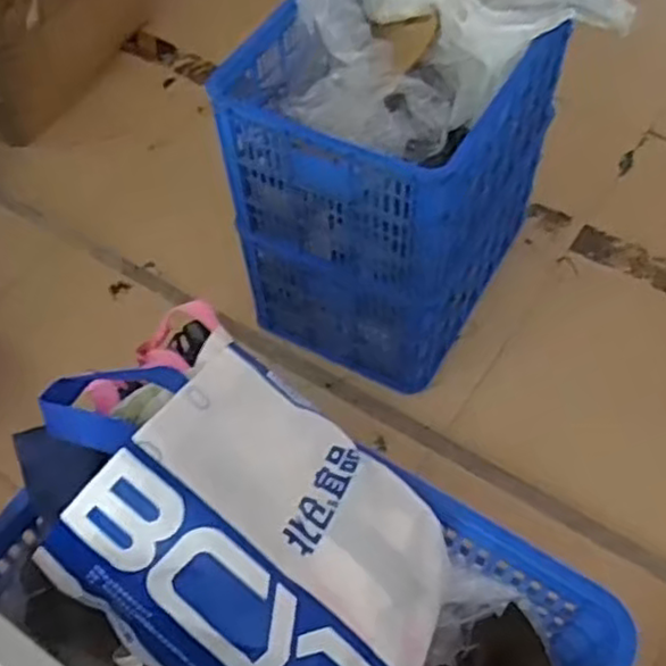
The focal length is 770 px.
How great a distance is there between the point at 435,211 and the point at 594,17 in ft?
1.421

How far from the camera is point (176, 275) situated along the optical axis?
232.8cm

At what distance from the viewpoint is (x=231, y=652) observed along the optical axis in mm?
615

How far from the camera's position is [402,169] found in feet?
3.535

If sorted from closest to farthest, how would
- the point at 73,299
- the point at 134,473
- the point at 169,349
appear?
1. the point at 134,473
2. the point at 169,349
3. the point at 73,299

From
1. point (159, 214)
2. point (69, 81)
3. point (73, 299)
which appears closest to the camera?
point (73, 299)

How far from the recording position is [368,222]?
121.3 centimetres

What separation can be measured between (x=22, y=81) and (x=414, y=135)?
110.0 centimetres

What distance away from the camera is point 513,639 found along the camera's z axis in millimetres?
795

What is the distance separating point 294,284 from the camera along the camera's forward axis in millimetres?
1448

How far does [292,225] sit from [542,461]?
813 mm

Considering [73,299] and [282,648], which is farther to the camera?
[73,299]

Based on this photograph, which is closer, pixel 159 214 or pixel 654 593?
pixel 654 593

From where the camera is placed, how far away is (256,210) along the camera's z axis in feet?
4.372

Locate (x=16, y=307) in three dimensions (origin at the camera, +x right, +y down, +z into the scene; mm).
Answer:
(-671, -53, 1639)

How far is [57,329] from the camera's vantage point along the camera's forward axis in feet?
5.285

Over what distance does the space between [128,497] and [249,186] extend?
2.590ft

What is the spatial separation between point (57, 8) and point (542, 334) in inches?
53.56

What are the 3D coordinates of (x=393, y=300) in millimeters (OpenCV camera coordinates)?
(103, -54, 1325)

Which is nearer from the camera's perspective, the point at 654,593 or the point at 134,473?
the point at 134,473

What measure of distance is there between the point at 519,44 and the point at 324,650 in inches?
36.11

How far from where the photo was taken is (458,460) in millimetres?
1454

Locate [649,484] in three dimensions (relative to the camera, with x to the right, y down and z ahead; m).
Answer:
(0.662, 0.318, 1.611)
